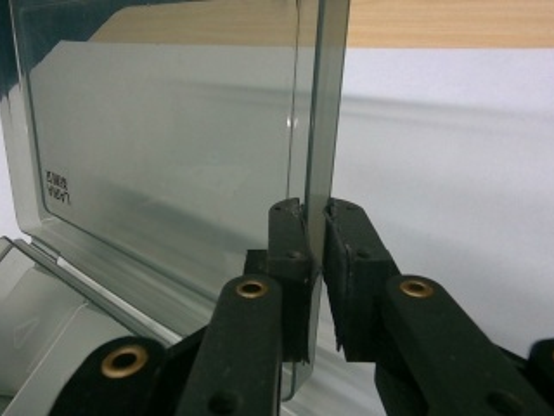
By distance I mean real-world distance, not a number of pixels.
distance from the spot at pixel <338, 361> to the spot at pixel <128, 170> ... 12.1 centimetres.
distance from the spot at pixel <66, 290> to the spot at pixel <457, 240> ... 19.6 centimetres.
distance from the spot at pixel <73, 97> to the spot at pixel <383, 326> ... 16.8 centimetres.
the spot at pixel <447, 193> camera range ... 16.9 centimetres.
viewer distance to the spot at pixel <338, 361> ... 15.0 centimetres.
measured depth of the spot at pixel <66, 290> ... 20.1 centimetres.
